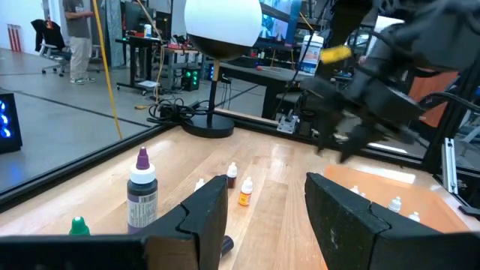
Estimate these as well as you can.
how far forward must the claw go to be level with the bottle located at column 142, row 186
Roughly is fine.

6 in

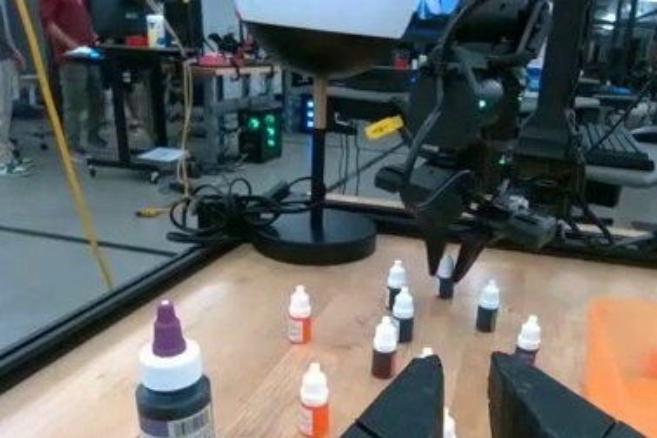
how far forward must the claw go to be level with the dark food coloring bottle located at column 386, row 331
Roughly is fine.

11 in

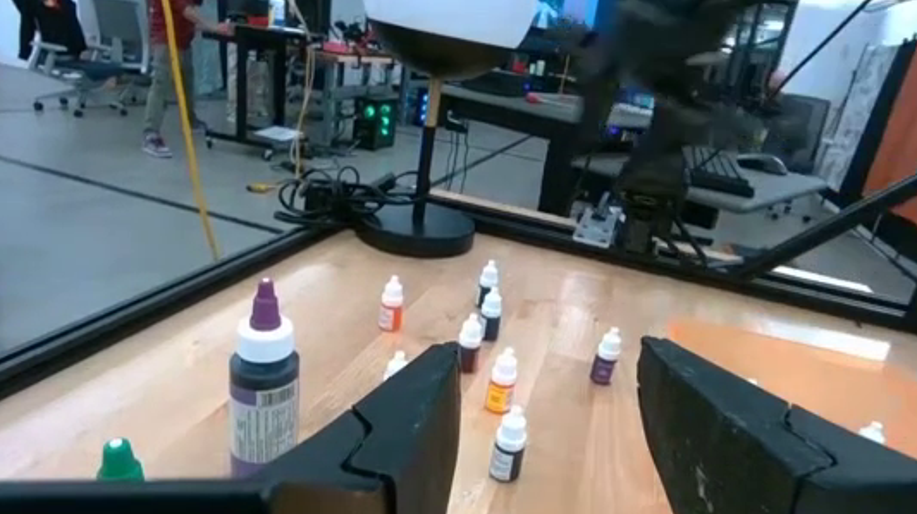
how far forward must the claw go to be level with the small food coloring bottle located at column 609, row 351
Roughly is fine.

12 in

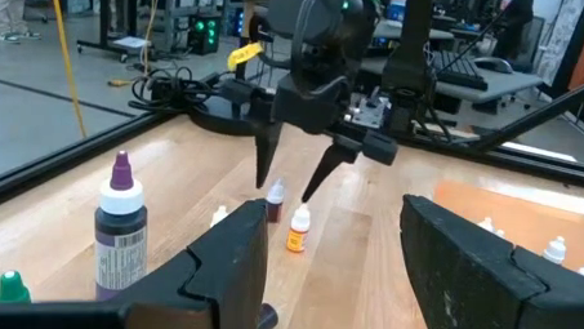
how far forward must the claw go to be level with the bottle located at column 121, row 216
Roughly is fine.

6 in

